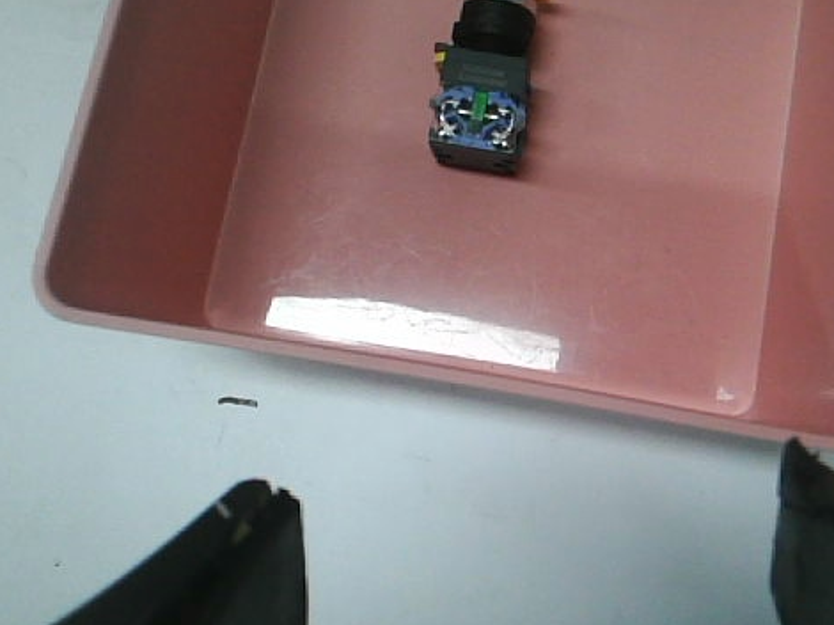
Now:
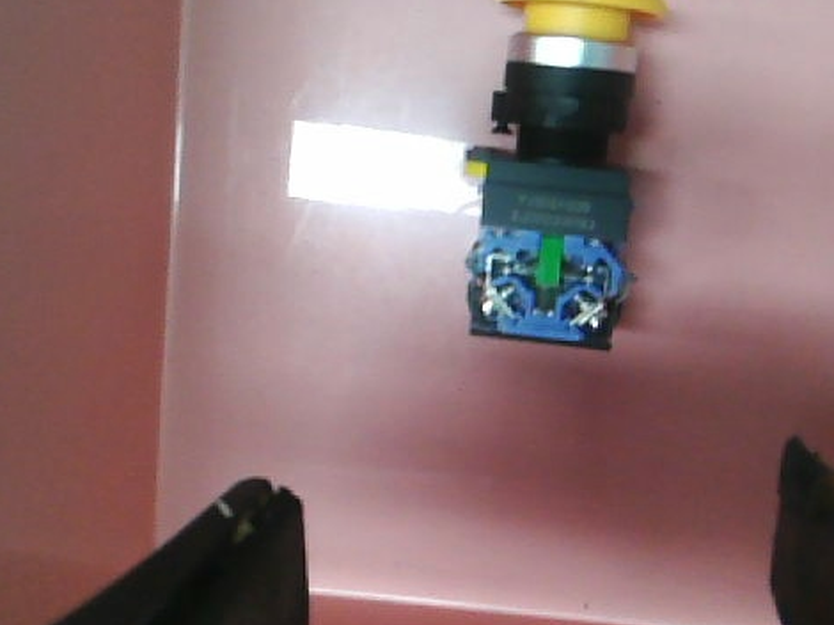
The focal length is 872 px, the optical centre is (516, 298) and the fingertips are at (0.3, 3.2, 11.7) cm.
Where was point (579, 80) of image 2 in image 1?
[503, 7]
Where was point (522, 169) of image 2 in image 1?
[467, 53]
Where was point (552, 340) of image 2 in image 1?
[478, 150]
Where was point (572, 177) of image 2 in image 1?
[496, 58]
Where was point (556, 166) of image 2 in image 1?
[488, 53]
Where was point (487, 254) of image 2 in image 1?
[443, 100]
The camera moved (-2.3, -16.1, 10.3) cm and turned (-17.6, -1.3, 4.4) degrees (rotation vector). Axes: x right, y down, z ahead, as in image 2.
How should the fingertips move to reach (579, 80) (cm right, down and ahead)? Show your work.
In image 1: (503, 7)
Lens distortion: small
Without the rotation = (503, 7) rotated by (17.6, 1.3, -4.4) degrees = (485, -335)
Parallax in y = -335 - 80 = -415 px
Pixels from centre = -335 - 298 = -633 px
Depth = (focal length * move down - pixels from centre * move ahead) / parallax = (872 * (-16.1) - (-633) * 10.3) / (-415) = (-14039.2 - (-6519.9)) / (-415) = -7519.3 / (-415) = 18.1 cm
Right of the camera = (x - centre x) * depth / focal length = (579 - 516) * 18.1 / 872 = 1.3 cm
Down from the camera = (y - centre y) * depth / focal length = (80 - 298) * 18.1 / 872 = -4.5 cm
From the fingertips = (right, down, depth) - fingertips = (1.3, -4.5, 18.1) - (0.3, 3.2, 11.7) = (1.0, -7.7, 6.4) cm
Between the fingers? no
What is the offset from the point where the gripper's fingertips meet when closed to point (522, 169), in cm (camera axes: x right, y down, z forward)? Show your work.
In image 1: (467, 53)
Lens distortion: small
Without the rotation = (467, 53) rotated by (17.6, 1.3, -4.4) degrees = (448, -269)
Parallax in y = -269 - 169 = -438 px
Pixels from centre = -269 - 298 = -567 px
Depth = (focal length * move down - pixels from centre * move ahead) / parallax = (872 * (-16.1) - (-567) * 10.3) / (-438) = (-14039.2 - (-5840.1)) / (-438) = -8199.1 / (-438) = 18.7 cm
Right of the camera = (x - centre x) * depth / focal length = (522 - 516) * 18.7 / 872 = 0.1 cm
Down from the camera = (y - centre y) * depth / focal length = (169 - 298) * 18.7 / 872 = -2.8 cm
From the fingertips = (right, down, depth) - fingertips = (0.1, -2.8, 18.7) - (0.3, 3.2, 11.7) = (-0.2, -6.0, 7.0) cm
Between the fingers? no
